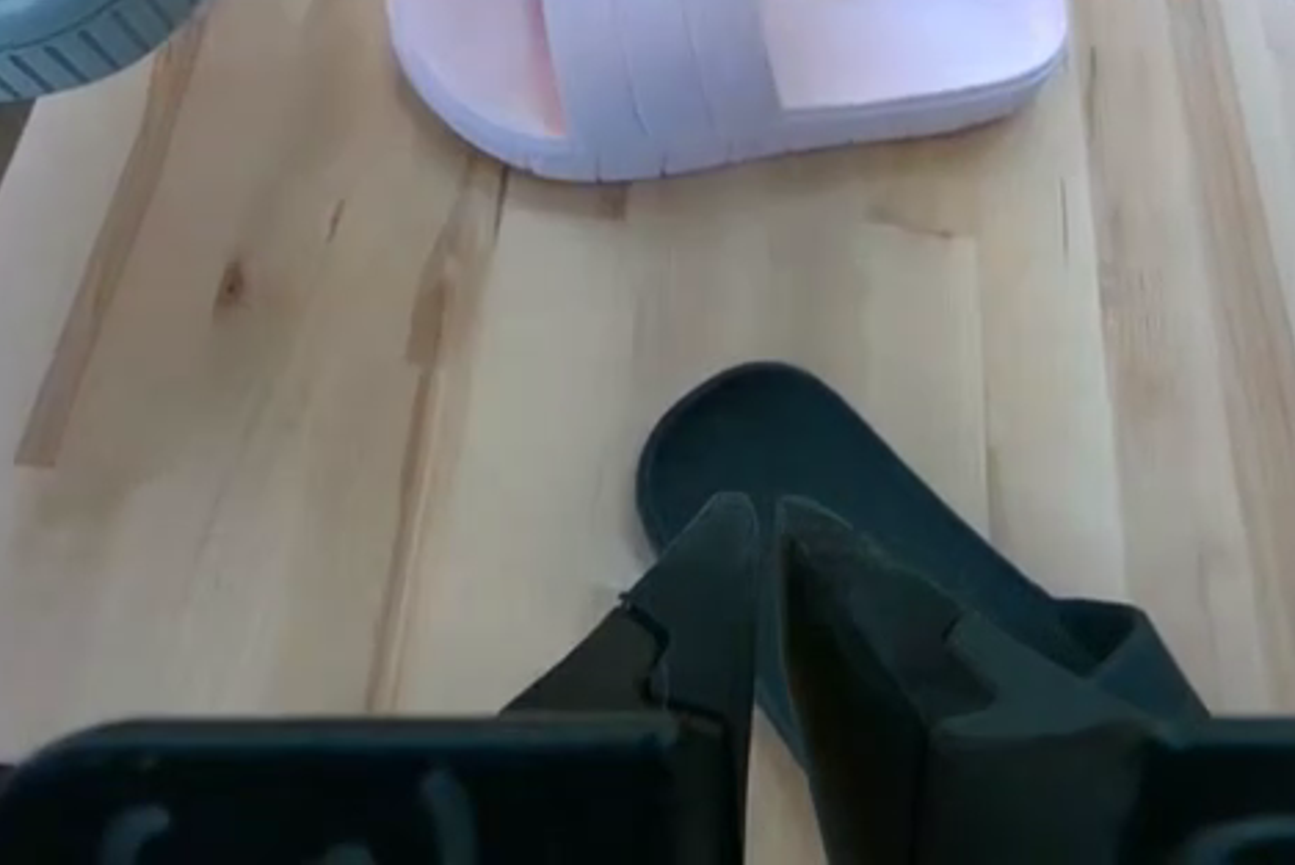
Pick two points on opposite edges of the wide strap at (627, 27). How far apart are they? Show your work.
Physical size ≈ 6.7 cm
Edge pixels: (551, 43), (754, 3)
Size in pixels = √((754 − 551)² + (43 − 3)²) = 207 px
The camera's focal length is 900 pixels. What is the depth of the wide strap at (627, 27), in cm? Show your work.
Depth = focal length × physical size / size in pixels = 900 × 6.7 / 207 = 29.1 cm
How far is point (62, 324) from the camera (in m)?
0.287
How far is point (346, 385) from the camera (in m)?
0.290
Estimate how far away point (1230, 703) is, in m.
0.283
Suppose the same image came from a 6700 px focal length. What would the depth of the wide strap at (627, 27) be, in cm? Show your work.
Depth = focal length × physical size / size in pixels = 6700 × 6.7 / 207 = 216.9 cm
